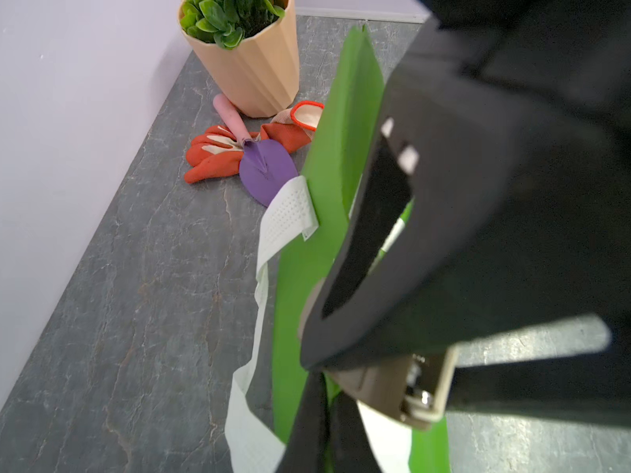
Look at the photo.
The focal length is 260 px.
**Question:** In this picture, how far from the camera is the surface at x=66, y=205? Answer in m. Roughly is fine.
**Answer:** 0.34 meters

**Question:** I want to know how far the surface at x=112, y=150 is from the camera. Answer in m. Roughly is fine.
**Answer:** 0.38 meters

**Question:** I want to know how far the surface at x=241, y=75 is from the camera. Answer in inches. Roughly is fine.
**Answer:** 12 inches

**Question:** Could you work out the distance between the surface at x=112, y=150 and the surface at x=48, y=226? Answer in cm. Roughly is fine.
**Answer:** 12 centimeters

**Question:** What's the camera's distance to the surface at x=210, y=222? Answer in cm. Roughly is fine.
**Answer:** 35 centimeters

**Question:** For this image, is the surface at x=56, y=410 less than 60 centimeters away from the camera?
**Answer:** yes

